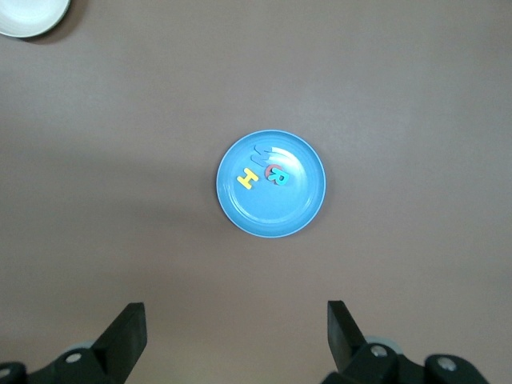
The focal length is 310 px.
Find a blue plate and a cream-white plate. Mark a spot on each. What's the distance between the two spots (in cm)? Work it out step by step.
Blue plate: pixel (270, 176), depth ≈ 57.4 cm
Cream-white plate: pixel (24, 18), depth ≈ 55.3 cm
Offset in the image plane ≈ 52.6 cm
Depth offset = 57.4 − 55.3 = 2.1 cm
Total distance = √(offset in the image plane² + depth offset²) = √(52.6² + 2.1²) = 52.6 cm
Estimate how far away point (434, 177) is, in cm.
56.9
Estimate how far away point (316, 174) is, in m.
0.563
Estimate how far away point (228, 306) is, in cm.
62.5
